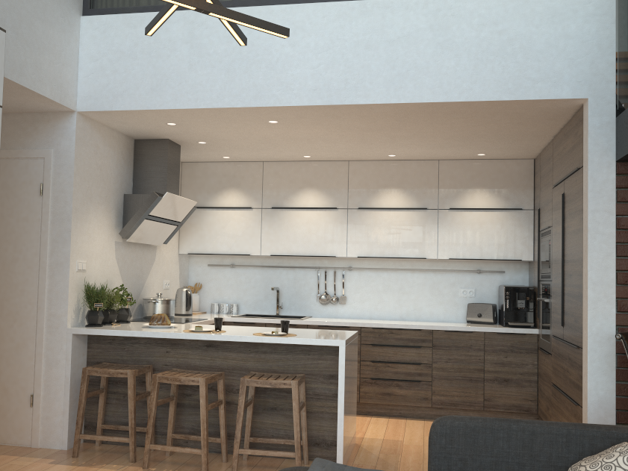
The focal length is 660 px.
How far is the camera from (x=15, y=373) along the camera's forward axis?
4.67 meters

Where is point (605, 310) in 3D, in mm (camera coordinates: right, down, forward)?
(1757, 456, 4046)

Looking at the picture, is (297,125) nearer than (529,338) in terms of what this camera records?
Yes

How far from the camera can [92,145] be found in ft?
16.3

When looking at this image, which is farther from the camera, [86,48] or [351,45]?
[86,48]

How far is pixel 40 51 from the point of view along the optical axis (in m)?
4.28

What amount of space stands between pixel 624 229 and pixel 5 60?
3.87 meters

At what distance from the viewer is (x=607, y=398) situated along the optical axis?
4.01 m

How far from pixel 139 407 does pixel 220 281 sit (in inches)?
92.9

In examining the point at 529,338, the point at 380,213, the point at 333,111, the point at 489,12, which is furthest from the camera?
the point at 380,213

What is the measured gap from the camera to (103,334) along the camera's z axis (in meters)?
4.58

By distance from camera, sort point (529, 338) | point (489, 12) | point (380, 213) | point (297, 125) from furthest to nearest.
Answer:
point (380, 213), point (529, 338), point (297, 125), point (489, 12)

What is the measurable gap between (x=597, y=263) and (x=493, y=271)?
2.39 meters

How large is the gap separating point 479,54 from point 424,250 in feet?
7.90

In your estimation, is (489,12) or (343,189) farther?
(343,189)

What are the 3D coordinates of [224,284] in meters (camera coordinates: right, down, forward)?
(-0.94, 0.52, 6.94)

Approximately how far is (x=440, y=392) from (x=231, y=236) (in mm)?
2504

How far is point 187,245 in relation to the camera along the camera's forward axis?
671 cm

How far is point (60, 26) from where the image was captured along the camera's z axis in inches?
178

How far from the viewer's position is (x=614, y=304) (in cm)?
404

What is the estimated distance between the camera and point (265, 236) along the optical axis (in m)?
6.57

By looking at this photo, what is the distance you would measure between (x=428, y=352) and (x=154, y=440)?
8.41 feet

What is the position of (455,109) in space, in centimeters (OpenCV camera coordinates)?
(94, -84, 447)
